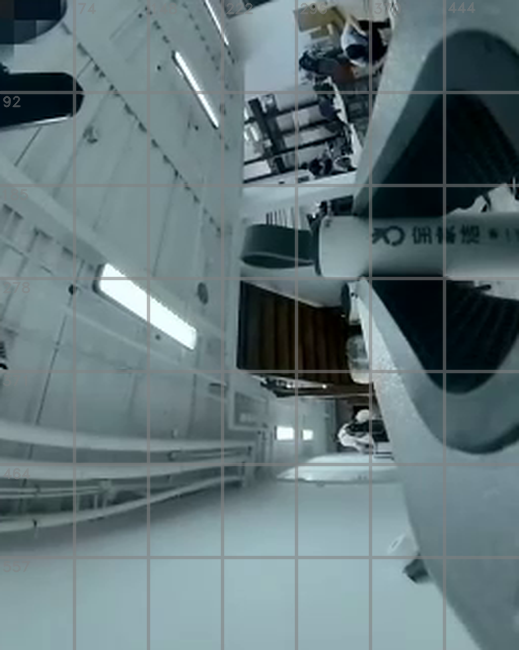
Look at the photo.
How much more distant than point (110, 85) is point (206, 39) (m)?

Point (206, 39) sits deeper in the scene than point (110, 85), by 1.90 m.

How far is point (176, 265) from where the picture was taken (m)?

From the lens, point (176, 265) is about 3.10 m away.

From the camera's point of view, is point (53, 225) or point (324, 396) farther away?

Of point (324, 396) and point (53, 225), the one farther from the camera is point (324, 396).

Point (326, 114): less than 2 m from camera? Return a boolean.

False

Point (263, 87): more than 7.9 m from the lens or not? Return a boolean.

False

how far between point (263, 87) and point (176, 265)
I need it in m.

From point (263, 87) to point (176, 265) it is 4.39 m.

